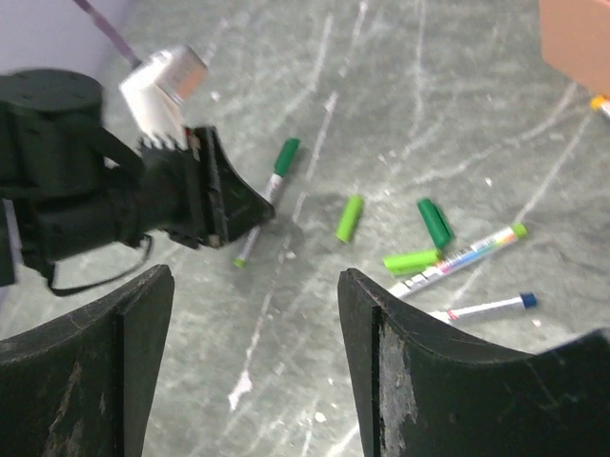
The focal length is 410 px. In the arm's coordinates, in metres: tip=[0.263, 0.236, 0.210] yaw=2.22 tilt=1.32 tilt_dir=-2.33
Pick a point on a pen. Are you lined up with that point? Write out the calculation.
Pen: pixel (290, 147)
Going straight down, the gripper lands at: (413, 343)
Error right in the image ≈ -0.095 m
Error up in the image ≈ 0.202 m
Image right, in the arm's axes = (cos(yaw), sin(yaw)) = (cos(2.22), sin(2.22)) = (-0.605, 0.797)
Image up, in the arm's axes = (-sin(yaw), cos(yaw)) = (-0.797, -0.605)
Move = error right * image right + error up * image up = -0.095 * (-0.605, 0.797) + 0.202 * (-0.797, -0.605) = (-0.104, -0.198) m
Target = tip + move = (0.263, 0.236) + (-0.104, -0.198) = (0.159, 0.038) m
Length of the move = sqrt((-0.104)^2 + (-0.198)^2) = 0.224 m
Lined up (within 0.02 m)? 0.224 >= 0.02, so no
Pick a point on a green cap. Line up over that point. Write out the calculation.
Green cap: pixel (405, 264)
Going straight down, the gripper lands at: (413, 343)
Error right in the image ≈ 0.005 m
Error up in the image ≈ 0.059 m
Image right, in the arm's axes = (cos(yaw), sin(yaw)) = (cos(2.22), sin(2.22)) = (-0.605, 0.797)
Image up, in the arm's axes = (-sin(yaw), cos(yaw)) = (-0.797, -0.605)
Move = error right * image right + error up * image up = 0.005 * (-0.605, 0.797) + 0.059 * (-0.797, -0.605) = (-0.050, -0.032) m
Target = tip + move = (0.263, 0.236) + (-0.050, -0.032) = (0.213, 0.204) m
Length of the move = sqrt((-0.050)^2 + (-0.032)^2) = 0.059 m
Lined up to begin with (within 0.02 m)? 0.059 >= 0.02, so no
